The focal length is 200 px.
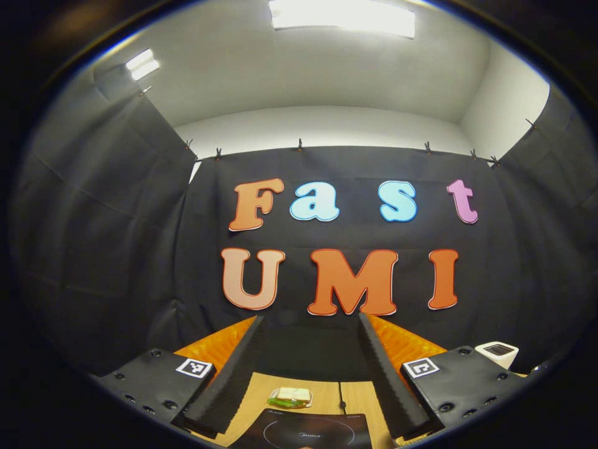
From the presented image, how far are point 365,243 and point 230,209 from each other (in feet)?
2.24

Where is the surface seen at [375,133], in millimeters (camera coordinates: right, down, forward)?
(990, -1365, 2210)

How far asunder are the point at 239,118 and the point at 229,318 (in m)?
3.15

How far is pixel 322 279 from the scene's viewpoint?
0.72 metres

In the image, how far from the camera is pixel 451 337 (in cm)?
49.8

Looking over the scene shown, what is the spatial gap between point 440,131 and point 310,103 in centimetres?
201.2

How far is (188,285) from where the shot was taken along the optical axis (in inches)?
30.12

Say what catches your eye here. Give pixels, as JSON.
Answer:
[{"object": "cooktop", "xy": [308, 430]}]

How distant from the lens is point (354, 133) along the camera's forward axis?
2.26 m

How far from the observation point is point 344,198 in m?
0.88

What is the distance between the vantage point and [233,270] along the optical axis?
79.3 cm

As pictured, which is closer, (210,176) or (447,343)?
(447,343)

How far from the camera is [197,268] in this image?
817 mm

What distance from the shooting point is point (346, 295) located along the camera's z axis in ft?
2.21

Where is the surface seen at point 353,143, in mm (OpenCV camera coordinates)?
(675, -1167, 2226)

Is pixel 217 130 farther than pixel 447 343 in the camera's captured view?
Yes

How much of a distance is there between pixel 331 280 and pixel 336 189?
1.594 feet

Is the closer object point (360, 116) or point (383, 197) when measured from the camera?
point (383, 197)
